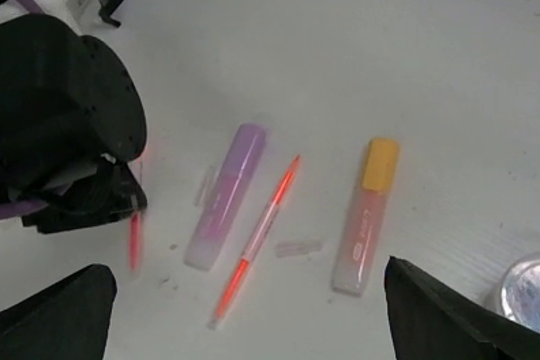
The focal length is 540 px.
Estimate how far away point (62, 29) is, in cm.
21.1
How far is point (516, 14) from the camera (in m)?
0.429
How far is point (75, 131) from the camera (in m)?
0.215
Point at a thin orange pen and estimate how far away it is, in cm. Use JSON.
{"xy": [272, 210], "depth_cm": 40.8}
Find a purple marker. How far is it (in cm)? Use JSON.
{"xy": [244, 153], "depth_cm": 41.9}
